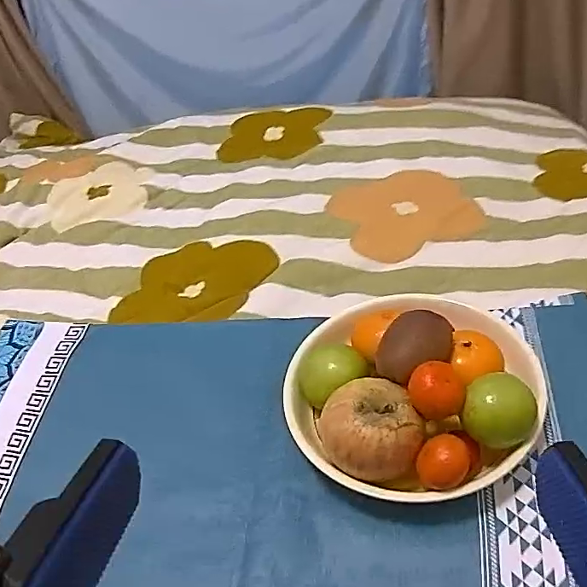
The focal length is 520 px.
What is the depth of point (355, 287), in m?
0.82
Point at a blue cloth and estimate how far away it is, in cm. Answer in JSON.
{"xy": [296, 3], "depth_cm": 138.7}
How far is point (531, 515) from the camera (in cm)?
32.7
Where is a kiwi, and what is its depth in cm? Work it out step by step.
Location: (419, 334)
Opposite edges: (375, 365), (450, 323)
Size in the image = √((450 − 375)² + (365 − 323)²) = 86 px
Real size ≈ 6.3 cm
Distance from the camera = focal length × real size / size in the image = 520 × 6.3 / 86 = 38.1 cm
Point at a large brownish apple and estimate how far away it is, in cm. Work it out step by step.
Location: (372, 431)
Opposite edges: (324, 405), (417, 451)
Size in the image = √((417 − 324)² + (451 − 405)²) = 104 px
Real size ≈ 6.8 cm
Distance from the camera = focal length × real size / size in the image = 520 × 6.8 / 104 = 34.0 cm
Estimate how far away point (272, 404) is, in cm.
42.7
